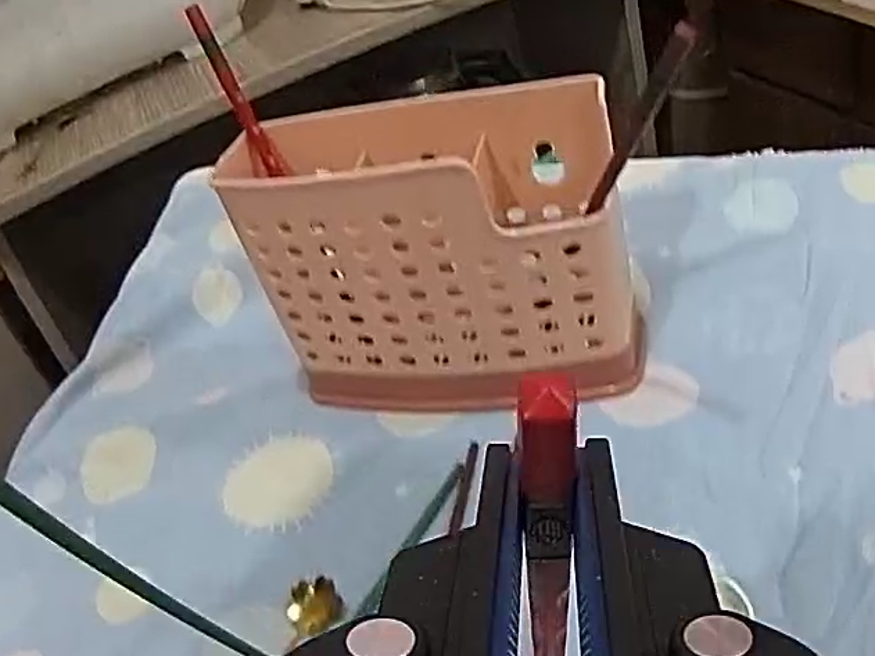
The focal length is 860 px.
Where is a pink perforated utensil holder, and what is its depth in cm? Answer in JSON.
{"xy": [425, 258], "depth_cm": 38.7}
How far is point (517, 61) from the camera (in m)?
1.089
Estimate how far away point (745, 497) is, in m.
0.362
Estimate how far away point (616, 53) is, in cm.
103.6
